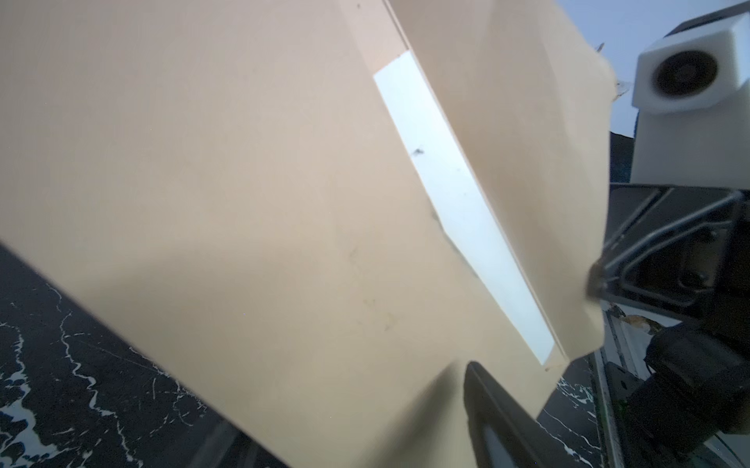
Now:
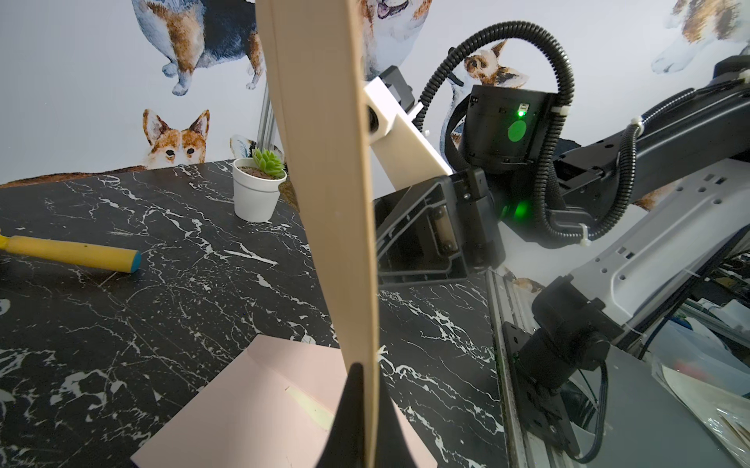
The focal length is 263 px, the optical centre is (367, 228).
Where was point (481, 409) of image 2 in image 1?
[574, 452]
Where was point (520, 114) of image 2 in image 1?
moved
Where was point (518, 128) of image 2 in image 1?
moved
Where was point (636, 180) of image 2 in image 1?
out of view
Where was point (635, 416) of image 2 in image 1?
out of view
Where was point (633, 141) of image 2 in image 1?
moved
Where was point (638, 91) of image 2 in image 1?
out of view
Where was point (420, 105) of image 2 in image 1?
moved
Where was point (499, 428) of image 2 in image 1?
out of view
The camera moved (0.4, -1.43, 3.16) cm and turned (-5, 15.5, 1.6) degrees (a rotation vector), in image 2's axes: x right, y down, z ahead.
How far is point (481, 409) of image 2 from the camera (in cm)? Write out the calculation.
Match in image 1: (574, 452)
Lens distortion: small, but non-square pixels can throw off triangulation
Estimated depth ≈ 33.0 cm
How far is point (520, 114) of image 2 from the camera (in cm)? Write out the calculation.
Match in image 1: it moved, so can't triangulate
Estimated depth ≈ 19.0 cm
